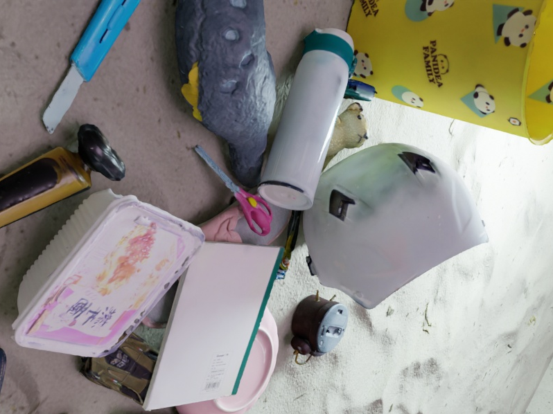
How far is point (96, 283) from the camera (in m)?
0.577
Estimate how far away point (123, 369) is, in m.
0.707
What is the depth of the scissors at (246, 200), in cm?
73.0
